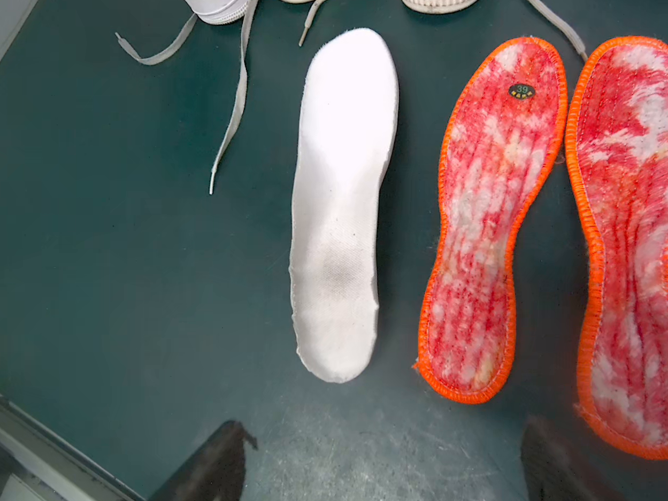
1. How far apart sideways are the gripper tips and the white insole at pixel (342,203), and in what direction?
29 mm to the left.
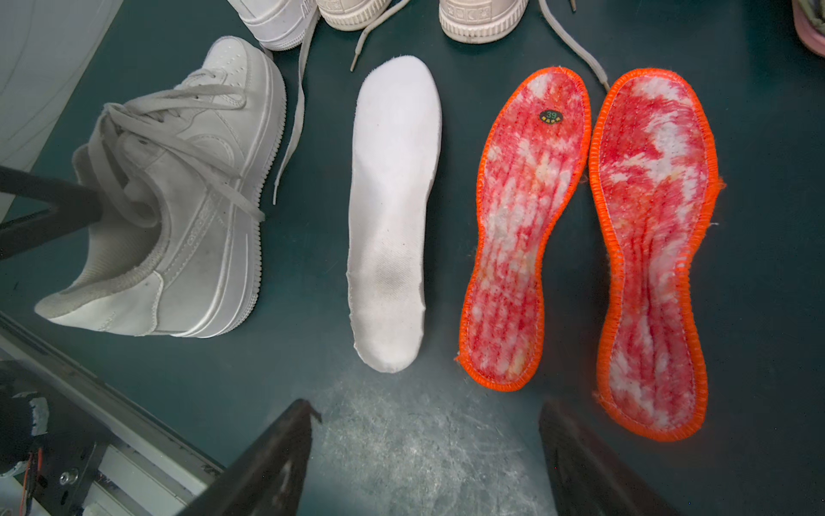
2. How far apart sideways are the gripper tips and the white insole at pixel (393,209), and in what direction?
27 mm to the left.
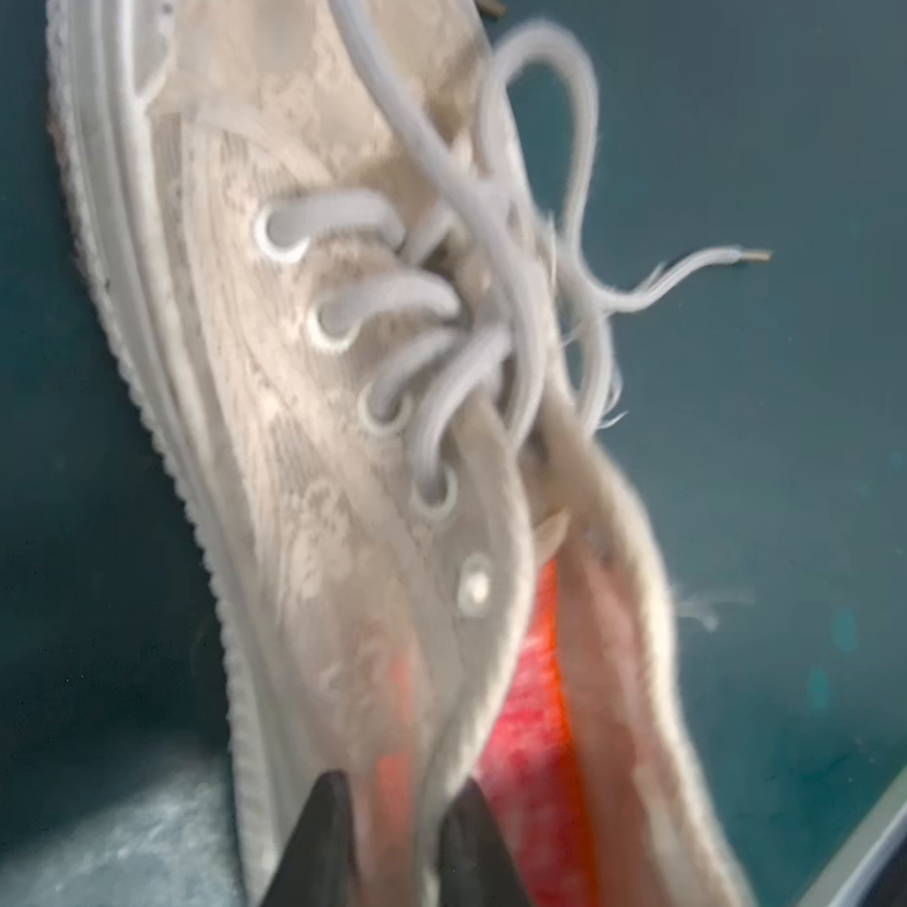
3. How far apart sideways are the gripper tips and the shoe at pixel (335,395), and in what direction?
11 mm to the left.
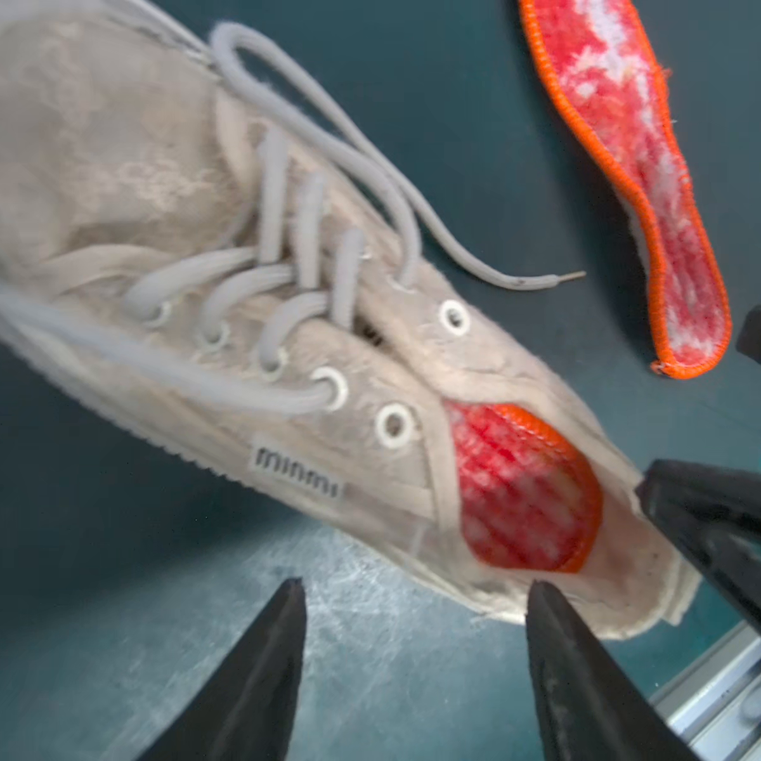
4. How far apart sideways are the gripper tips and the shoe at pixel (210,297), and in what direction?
47 mm to the left.
